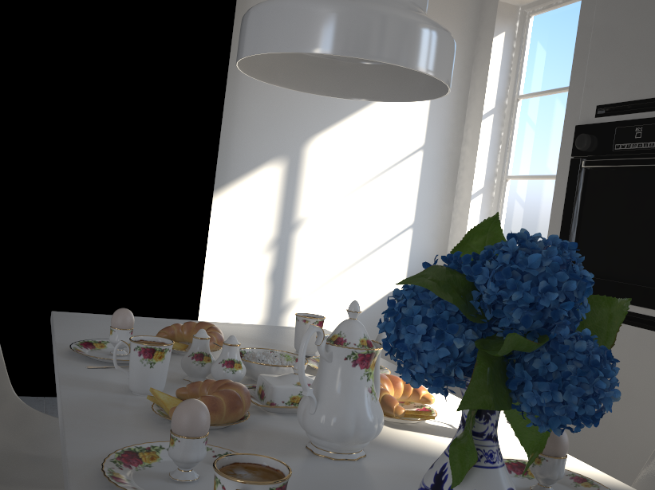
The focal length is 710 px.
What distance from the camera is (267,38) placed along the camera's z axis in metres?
1.10

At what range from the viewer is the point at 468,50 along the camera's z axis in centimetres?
424

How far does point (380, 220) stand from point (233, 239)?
0.89 metres

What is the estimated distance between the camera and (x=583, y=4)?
2.68 meters

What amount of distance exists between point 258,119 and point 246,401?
112 inches

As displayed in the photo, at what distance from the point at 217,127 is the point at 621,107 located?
1.88 meters

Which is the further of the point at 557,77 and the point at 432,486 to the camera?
the point at 557,77

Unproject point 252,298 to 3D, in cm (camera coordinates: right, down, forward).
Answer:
(-41, 29, 386)

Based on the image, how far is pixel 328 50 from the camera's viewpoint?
1053 millimetres

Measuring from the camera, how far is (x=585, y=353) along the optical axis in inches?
26.1

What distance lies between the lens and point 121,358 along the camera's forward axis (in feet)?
4.79

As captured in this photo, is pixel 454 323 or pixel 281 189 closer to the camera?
pixel 454 323

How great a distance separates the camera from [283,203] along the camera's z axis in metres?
3.88

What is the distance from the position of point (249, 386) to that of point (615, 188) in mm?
1662

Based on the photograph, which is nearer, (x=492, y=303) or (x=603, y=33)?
(x=492, y=303)

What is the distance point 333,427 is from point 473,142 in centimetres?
339

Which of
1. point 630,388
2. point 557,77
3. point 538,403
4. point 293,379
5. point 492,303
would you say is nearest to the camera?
point 538,403

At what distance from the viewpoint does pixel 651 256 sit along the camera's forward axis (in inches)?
89.3

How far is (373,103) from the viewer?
159 inches

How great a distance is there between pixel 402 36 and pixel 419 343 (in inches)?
22.0

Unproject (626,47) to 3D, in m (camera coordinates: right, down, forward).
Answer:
(1.03, -0.68, 2.46)

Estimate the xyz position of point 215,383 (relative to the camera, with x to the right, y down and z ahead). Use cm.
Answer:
(-18, 23, 115)

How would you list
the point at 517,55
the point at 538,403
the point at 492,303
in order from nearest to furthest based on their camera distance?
the point at 538,403, the point at 492,303, the point at 517,55
